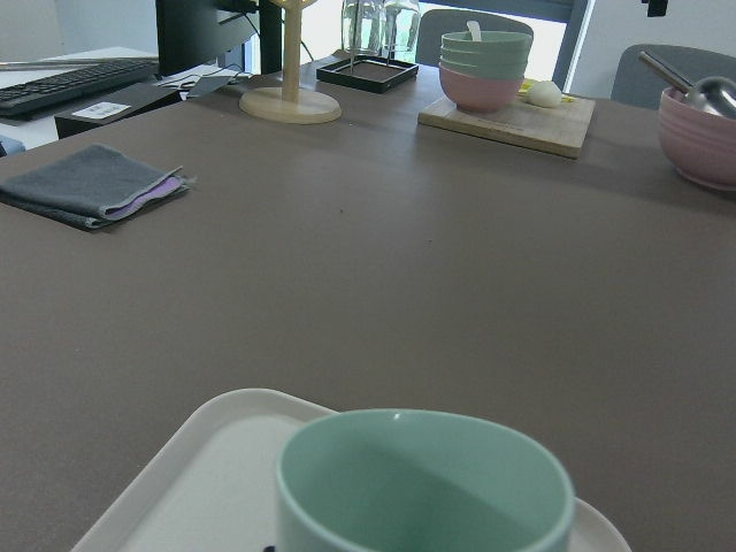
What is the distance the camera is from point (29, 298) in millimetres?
361

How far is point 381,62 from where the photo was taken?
106.5 cm

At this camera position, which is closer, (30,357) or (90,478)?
(90,478)

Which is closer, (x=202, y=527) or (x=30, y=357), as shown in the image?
(x=202, y=527)

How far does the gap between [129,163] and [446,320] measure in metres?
0.35

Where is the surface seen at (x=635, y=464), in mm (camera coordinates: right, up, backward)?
(148, -103, -297)

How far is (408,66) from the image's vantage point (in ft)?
3.47

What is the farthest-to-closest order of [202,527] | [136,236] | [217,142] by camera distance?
[217,142], [136,236], [202,527]

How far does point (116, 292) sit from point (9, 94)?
2.378 ft

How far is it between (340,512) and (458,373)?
0.19 metres

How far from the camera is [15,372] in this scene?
305 mm

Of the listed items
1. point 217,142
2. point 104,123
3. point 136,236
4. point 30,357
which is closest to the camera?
point 30,357

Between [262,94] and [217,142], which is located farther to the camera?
[262,94]

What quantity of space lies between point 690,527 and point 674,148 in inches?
22.40

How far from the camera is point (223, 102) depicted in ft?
2.54

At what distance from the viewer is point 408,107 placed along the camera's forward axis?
86.6cm

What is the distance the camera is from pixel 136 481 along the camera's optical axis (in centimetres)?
24.1

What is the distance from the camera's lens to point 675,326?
1.366 ft

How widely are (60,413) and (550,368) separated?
29.5 centimetres

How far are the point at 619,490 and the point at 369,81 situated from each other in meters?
0.78

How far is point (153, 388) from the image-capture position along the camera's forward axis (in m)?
0.31

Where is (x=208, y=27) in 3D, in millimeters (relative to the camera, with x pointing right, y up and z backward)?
(-238, 375, -794)

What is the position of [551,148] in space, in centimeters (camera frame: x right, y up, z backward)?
(25.3, 18.0, -74.0)
